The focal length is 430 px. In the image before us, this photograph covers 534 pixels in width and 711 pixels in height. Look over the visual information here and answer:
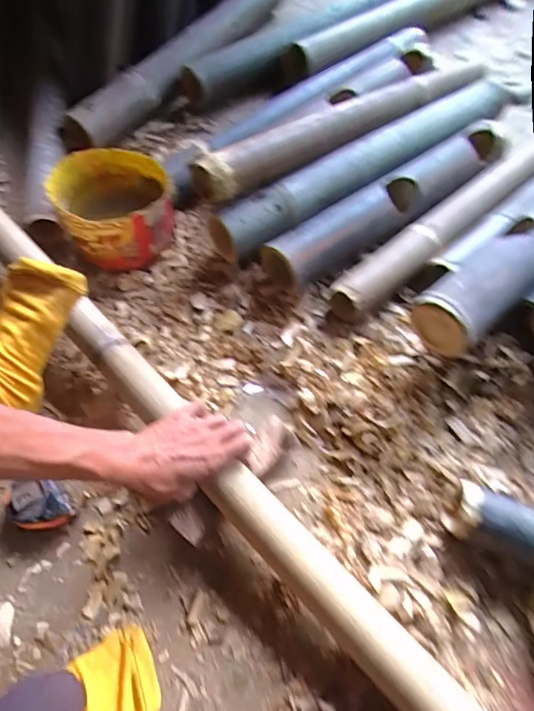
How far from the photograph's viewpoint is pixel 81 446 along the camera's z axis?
0.350 metres

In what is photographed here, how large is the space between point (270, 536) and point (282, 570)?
35mm

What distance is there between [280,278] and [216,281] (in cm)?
9.1

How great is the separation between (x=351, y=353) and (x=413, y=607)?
281 mm

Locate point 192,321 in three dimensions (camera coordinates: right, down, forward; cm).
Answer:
(-10.1, -4.6, 57.8)

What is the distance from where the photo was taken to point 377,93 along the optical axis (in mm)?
634

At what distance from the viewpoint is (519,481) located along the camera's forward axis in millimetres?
495

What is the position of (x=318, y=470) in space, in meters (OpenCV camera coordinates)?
(0.062, 0.139, 0.512)

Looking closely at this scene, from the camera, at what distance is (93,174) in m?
0.617

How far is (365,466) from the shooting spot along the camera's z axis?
1.644ft

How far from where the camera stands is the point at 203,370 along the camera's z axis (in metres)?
0.552

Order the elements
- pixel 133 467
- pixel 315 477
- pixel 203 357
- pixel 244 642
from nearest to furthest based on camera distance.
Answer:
1. pixel 133 467
2. pixel 244 642
3. pixel 315 477
4. pixel 203 357

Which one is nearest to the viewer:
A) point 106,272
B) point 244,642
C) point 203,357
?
point 244,642

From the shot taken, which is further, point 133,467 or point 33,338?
point 33,338

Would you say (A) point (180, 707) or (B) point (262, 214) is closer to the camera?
(A) point (180, 707)

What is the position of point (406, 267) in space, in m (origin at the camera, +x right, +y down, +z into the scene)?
(0.185, -0.117, 0.562)

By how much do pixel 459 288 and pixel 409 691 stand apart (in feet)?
1.288

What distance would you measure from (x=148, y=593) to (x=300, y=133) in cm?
58.4

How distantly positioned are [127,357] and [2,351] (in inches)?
4.97

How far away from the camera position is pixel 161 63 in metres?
0.687

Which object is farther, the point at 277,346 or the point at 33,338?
the point at 277,346

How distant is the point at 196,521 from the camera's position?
1.453ft

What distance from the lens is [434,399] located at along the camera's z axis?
528 millimetres
